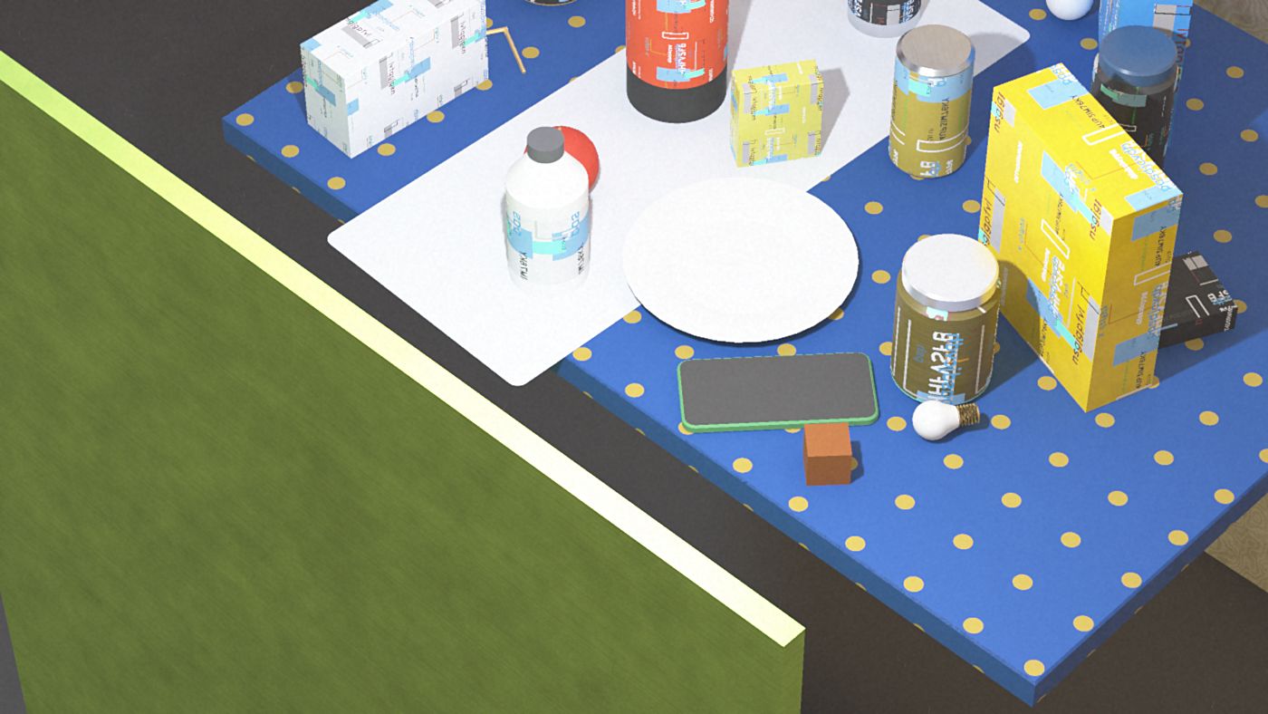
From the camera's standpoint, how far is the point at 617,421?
357.5cm

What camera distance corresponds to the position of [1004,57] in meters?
2.919

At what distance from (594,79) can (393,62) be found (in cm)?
19.8

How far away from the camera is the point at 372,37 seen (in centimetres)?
279.8

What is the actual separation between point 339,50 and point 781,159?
1.270 feet

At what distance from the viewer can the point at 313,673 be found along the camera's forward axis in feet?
8.481

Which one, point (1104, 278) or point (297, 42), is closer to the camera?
point (1104, 278)

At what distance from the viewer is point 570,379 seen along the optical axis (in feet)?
8.789

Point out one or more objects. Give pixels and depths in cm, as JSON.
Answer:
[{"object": "can", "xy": [931, 101], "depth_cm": 274.2}, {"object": "jar", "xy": [946, 320], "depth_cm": 254.9}]

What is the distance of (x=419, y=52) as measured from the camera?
2.812 metres

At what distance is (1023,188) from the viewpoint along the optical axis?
8.482ft

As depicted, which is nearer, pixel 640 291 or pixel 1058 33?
pixel 640 291

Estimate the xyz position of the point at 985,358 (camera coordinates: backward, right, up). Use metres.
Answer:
(-2.600, 0.277, -0.001)

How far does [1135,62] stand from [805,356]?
363mm

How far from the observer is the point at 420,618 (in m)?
2.391

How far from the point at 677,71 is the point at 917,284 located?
37.4 cm

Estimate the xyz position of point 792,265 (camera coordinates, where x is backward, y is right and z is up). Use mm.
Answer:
(-2731, 132, 76)

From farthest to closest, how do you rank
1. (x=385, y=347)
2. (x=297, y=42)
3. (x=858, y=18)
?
(x=297, y=42) > (x=858, y=18) > (x=385, y=347)
